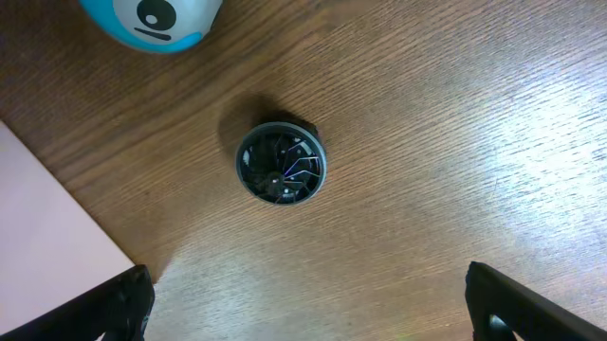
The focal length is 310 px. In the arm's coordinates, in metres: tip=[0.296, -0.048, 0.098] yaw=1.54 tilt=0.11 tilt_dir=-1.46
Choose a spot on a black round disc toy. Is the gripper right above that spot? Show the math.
Black round disc toy: pixel (281, 159)
Where the gripper would land: (318, 166)
Offset right in the image ≈ -0.020 m
Offset up in the image ≈ 0.003 m
Image right, in the arm's axes = (cos(yaw), sin(yaw)) = (cos(1.54), sin(1.54)) = (0.031, 1.000)
Image up, in the arm's axes = (-sin(yaw), cos(yaw)) = (-1.000, 0.031)
Move = offset right × image right + offset up × image up = -0.020 × (0.031, 1.000) + 0.003 × (-1.000, 0.031) = (-0.004, -0.020) m
Target = tip + move = (0.296, -0.048) + (-0.004, -0.020) = (0.292, -0.068) m
Distance to move = √((-0.004)² + (-0.020)²) = 0.02040 m
Lined up (within 0.02 m)? 0.02040 ≥ 0.02, so no
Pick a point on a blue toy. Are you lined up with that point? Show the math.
Blue toy: pixel (161, 26)
Where the gripper would land: (318, 166)
Offset right in the image ≈ -0.062 m
Offset up in the image ≈ 0.070 m
Image right, in the arm's axes = (cos(yaw), sin(yaw)) = (cos(1.54), sin(1.54)) = (0.031, 1.000)
Image up, in the arm's axes = (-sin(yaw), cos(yaw)) = (-1.000, 0.031)
Move = offset right × image right + offset up × image up = -0.062 × (0.031, 1.000) + 0.070 × (-1.000, 0.031) = (-0.072, -0.060) m
Target = tip + move = (0.296, -0.048) + (-0.072, -0.060) = (0.224, -0.108) m
Distance to move = √((-0.072)² + (-0.060)²) = 0.094 m
Lined up (within 0.02 m)? 0.094 ≥ 0.02, so no
